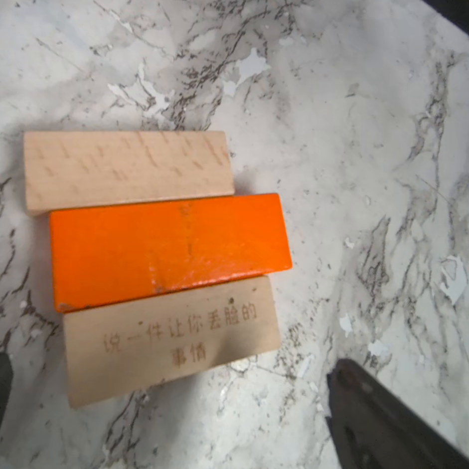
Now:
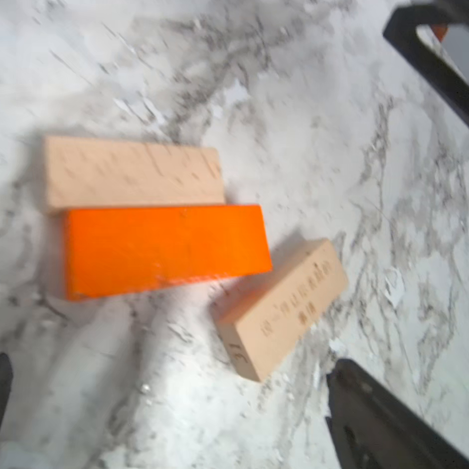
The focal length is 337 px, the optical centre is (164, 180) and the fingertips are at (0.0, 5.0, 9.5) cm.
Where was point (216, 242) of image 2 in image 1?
[223, 240]
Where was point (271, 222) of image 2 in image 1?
[295, 210]
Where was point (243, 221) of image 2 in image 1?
[257, 212]
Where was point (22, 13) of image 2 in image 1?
out of view
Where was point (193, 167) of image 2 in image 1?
[195, 154]
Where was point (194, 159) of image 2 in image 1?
[196, 145]
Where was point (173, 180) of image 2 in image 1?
[170, 171]
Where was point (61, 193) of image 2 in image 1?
[39, 194]
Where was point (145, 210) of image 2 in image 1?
[137, 207]
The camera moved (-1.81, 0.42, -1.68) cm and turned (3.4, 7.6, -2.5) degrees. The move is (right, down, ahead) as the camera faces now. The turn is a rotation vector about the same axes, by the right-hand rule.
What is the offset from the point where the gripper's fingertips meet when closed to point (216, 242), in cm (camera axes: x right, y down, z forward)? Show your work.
Match in image 1: (223, 240)
Lens distortion: small
With the camera's turn undone = (223, 240) rotated by (-3.4, -7.6, 2.5) degrees = (175, 261)
Shift in x = 175 - 216 = -41 px
Pixels from centre = 175 - 164 = 11 px
Depth = (focal length × move right - pixels from centre × move ahead) / shift = (337 × (-1.81) - 11 × (-1.68)) / (-41) = (-609.97 - (-18.48)) / (-41) = -591.49 / (-41) = 14.4 cm
Right of the camera ≈ 2.2 cm
Down from the camera ≈ 2.5 cm
Offset = (right, down, depth) - fingertips = (2.2, 2.5, 14.4) - (0.0, 5.0, 9.5) = (2.2, -2.5, 4.9) cm
Is that point where the fingertips would close? no
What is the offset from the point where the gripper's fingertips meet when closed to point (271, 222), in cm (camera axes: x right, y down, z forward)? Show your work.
Match in image 1: (295, 210)
Lens distortion: small
With the camera's turn undone = (295, 210) rotated by (-3.4, -7.6, 2.5) degrees = (245, 233)
Shift in x = 245 - 271 = -26 px
Pixels from centre = 245 - 164 = 81 px
Depth = (focal length × move right - pixels from centre × move ahead) / shift = (337 × (-1.81) - 81 × (-1.68)) / (-26) = (-609.97 - (-136.08)) / (-26) = -473.89 / (-26) = 18.2 cm
Right of the camera ≈ 5.8 cm
Down from the camera ≈ 2.1 cm
Offset = (right, down, depth) - fingertips = (5.8, 2.1, 18.2) - (0.0, 5.0, 9.5) = (5.8, -2.9, 8.7) cm
Is that point where the fingertips would close? no
